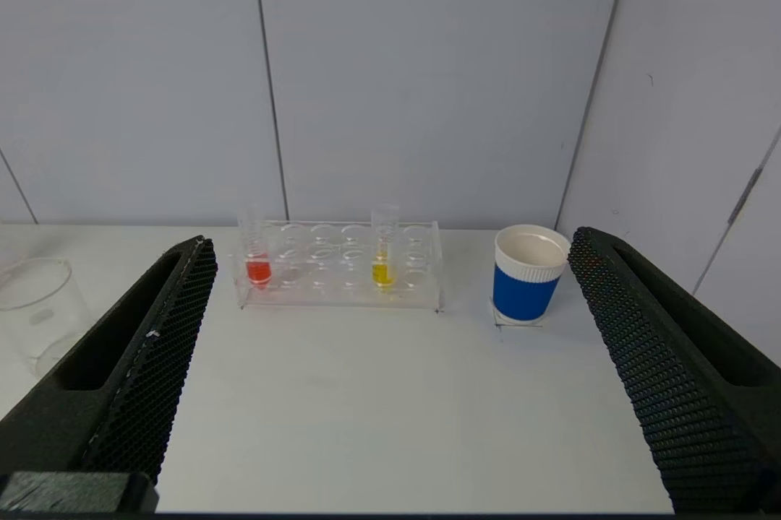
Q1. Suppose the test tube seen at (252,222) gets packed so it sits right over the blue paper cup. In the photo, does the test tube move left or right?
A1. right

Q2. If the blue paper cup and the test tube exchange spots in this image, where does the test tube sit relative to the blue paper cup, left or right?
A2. right

